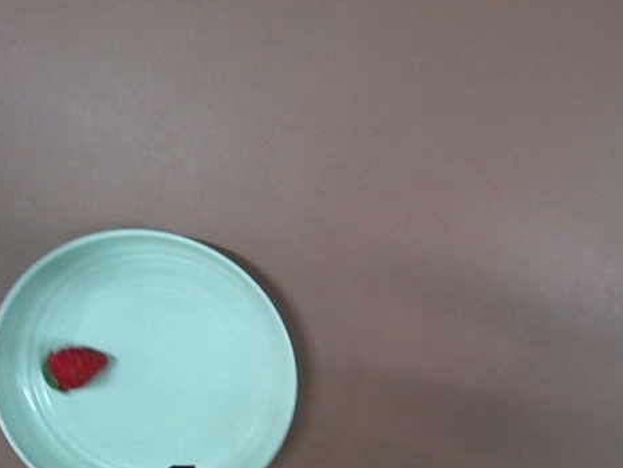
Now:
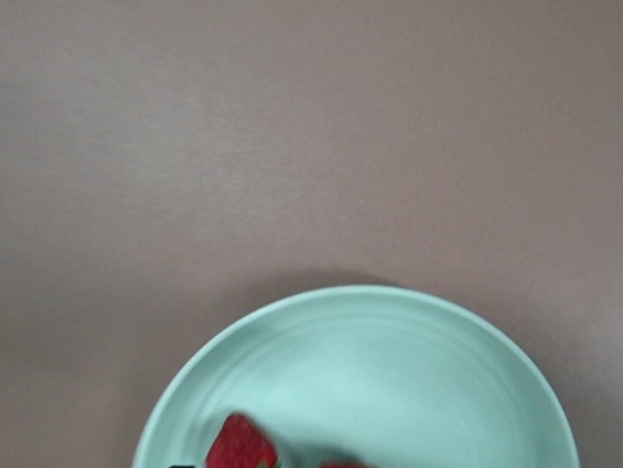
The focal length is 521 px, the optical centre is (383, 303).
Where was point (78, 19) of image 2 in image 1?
out of view
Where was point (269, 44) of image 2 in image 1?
[43, 70]
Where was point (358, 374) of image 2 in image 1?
[142, 294]
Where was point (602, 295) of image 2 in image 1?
[312, 223]
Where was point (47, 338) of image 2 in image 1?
out of view
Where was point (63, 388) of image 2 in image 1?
out of view
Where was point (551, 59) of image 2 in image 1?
[247, 57]
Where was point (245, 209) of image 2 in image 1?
[47, 188]
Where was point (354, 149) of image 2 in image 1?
[116, 138]
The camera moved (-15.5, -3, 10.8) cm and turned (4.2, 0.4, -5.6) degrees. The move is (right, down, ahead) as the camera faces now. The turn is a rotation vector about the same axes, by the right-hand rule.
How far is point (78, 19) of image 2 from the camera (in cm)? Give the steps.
In image 1: out of view, so can't triangulate
Estimated depth ≈ 22.4 cm
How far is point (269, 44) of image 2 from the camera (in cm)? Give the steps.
In image 1: (43, 70)
Lens distortion: small
Without the rotation = (43, 70) rotated by (-4.2, -0.4, 5.6) degrees = (71, 83)
Shift in x = 71 - 269 = -198 px
Pixels from centre = 71 - 383 = -312 px
Depth = (focal length * move right - pixels from centre * move ahead) / shift = (521 * (-15.5) - (-312) * 10.8) / (-198) = (-8075.5 - (-3369.6)) / (-198) = -4705.9 / (-198) = 23.8 cm
